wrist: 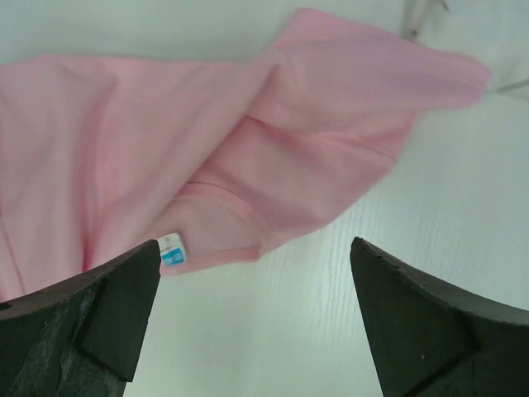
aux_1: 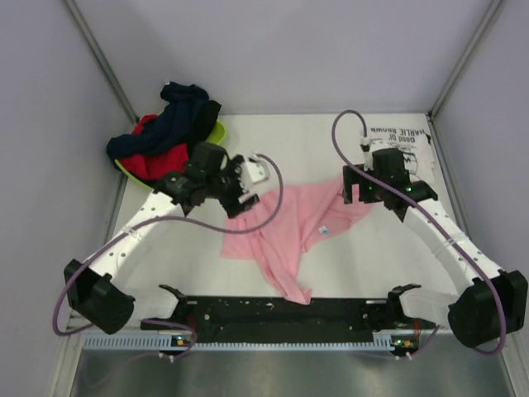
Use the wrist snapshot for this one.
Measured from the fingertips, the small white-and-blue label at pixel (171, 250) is 17.0 cm away.
